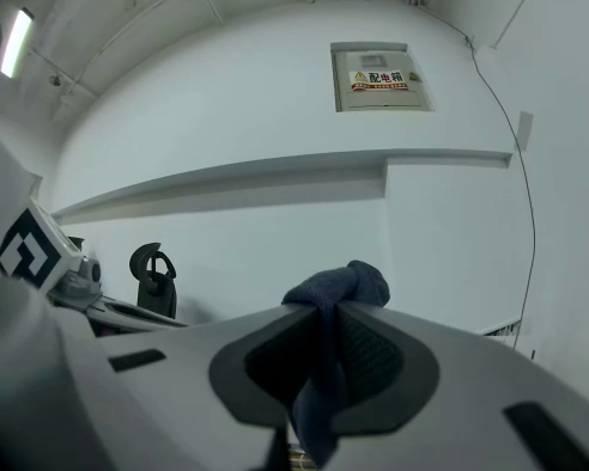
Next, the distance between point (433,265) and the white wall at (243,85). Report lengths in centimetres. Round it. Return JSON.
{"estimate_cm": 125}
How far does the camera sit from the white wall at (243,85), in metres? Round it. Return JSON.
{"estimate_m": 0.77}
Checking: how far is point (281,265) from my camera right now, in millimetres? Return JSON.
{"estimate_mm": 825}
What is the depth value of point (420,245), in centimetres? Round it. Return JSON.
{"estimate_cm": 59}
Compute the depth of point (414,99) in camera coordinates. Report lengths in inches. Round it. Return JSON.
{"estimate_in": 24}
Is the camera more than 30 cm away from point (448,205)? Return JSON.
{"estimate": true}
